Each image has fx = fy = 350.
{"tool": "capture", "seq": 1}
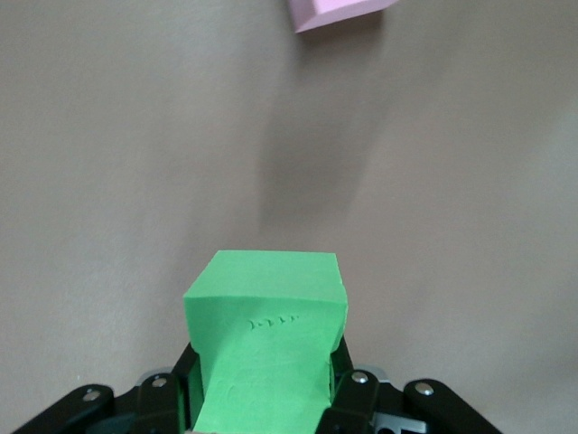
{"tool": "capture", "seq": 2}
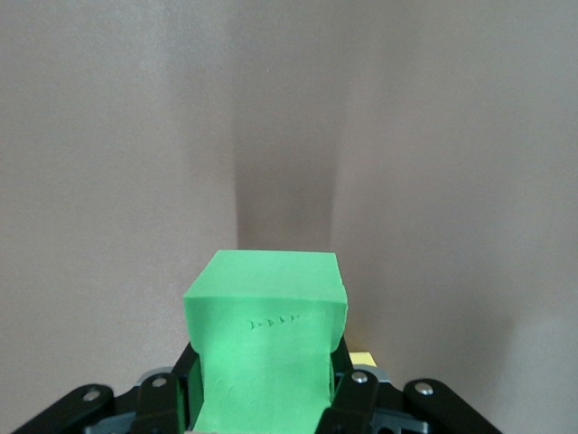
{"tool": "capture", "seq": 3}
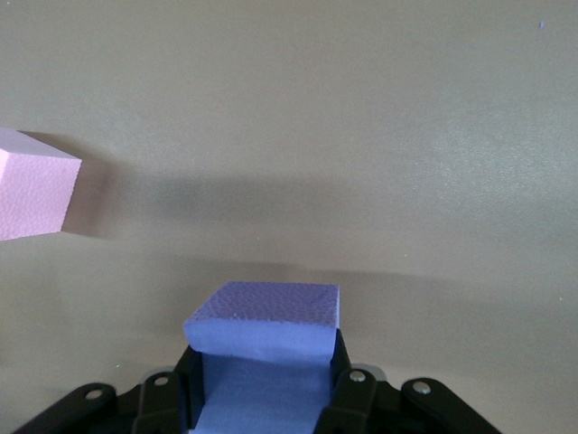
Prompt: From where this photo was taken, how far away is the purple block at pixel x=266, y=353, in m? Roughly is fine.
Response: about 0.13 metres

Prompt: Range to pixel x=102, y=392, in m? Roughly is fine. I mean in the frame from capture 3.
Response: about 0.11 metres

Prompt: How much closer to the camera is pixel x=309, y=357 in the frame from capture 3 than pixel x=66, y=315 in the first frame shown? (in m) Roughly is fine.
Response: 0.13 metres

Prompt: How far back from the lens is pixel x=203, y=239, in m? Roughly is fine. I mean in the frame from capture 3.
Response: about 0.25 metres

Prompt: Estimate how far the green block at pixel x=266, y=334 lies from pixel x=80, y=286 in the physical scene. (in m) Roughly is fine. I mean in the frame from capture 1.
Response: about 0.19 metres

